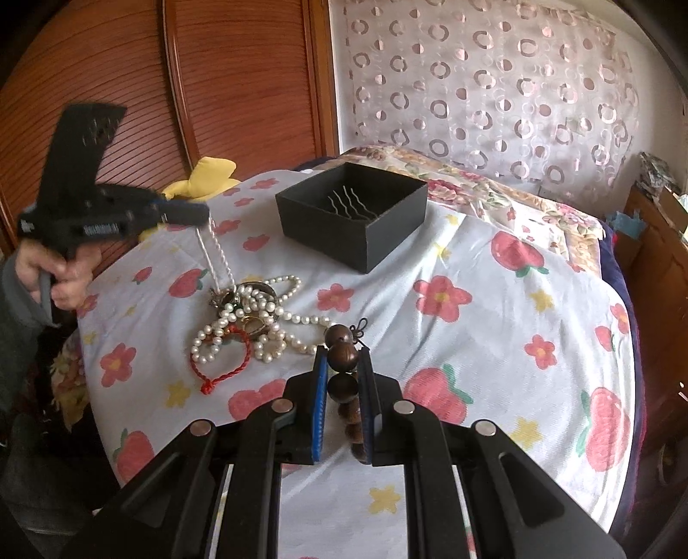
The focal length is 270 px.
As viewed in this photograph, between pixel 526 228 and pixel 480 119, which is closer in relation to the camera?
pixel 526 228

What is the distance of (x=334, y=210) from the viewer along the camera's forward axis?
0.332 m

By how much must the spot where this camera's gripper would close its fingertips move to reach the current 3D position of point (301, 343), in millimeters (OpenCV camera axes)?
(-34, 6, 78)

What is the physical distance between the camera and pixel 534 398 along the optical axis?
0.152 metres

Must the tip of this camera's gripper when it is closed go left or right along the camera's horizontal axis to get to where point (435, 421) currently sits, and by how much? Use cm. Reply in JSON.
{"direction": "right", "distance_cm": 2.7}

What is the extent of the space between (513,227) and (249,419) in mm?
972

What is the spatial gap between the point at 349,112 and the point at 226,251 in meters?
2.213

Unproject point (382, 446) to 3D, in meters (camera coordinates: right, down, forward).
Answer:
(0.012, 0.046, 0.068)

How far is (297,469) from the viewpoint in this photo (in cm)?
13.8

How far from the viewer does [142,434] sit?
14.6 cm

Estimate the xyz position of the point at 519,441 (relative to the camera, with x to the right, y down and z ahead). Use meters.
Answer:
(0.124, 0.106, 0.132)

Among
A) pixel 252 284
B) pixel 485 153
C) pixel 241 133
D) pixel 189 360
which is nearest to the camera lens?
pixel 189 360

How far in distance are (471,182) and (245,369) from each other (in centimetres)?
127.4

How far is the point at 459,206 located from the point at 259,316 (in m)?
0.907

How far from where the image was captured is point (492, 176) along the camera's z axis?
1.648m

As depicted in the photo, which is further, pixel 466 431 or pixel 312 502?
pixel 312 502

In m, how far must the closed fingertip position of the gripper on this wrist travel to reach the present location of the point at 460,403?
0.098

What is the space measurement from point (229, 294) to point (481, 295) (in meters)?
0.239

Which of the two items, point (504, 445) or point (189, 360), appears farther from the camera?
point (189, 360)

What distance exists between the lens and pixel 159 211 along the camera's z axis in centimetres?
16.4

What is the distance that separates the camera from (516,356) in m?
0.181

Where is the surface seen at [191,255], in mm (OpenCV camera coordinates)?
(-202, -46, 312)

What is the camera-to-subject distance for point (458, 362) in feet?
0.606

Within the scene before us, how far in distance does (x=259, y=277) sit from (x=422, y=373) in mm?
185

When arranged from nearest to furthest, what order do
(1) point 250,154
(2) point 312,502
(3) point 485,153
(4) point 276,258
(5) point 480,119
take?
(2) point 312,502
(4) point 276,258
(1) point 250,154
(5) point 480,119
(3) point 485,153

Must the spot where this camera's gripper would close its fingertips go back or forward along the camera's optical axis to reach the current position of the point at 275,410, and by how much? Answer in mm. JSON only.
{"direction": "back", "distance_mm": 54}

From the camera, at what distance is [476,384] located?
17.0 cm
